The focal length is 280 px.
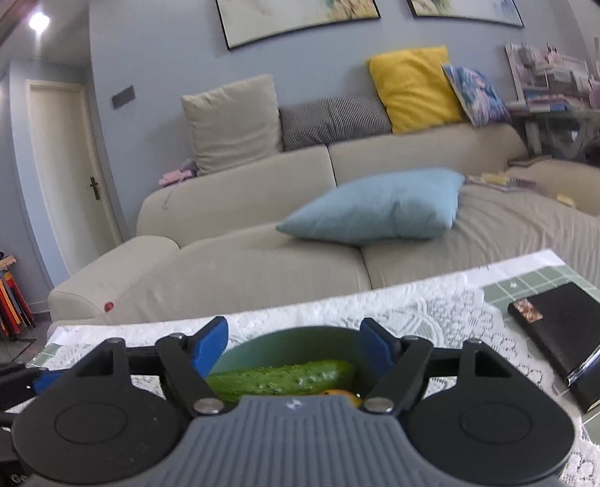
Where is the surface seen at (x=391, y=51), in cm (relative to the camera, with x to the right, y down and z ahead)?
(45.5, -95.8, 116.4)

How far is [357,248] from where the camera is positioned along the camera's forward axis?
2.391 feet

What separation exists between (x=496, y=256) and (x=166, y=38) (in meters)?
1.783

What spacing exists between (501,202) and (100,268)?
4.409 feet

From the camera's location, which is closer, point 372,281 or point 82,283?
point 372,281

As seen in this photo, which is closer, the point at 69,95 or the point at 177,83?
the point at 177,83

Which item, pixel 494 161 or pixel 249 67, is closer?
pixel 494 161

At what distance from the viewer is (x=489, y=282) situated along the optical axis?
40.5cm

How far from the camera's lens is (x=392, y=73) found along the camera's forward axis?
111.3 centimetres

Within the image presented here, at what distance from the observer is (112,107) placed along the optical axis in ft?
4.358

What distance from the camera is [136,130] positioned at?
1.366 metres

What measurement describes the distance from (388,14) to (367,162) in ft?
2.838

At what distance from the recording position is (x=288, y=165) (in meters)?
1.210

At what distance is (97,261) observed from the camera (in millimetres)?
937

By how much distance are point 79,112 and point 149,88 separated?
1.836 metres

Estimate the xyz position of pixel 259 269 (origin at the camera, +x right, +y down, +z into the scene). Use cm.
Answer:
(-9.7, 6.2, 68.8)

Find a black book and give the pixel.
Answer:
(562, 330)

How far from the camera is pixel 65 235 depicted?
196.5 centimetres
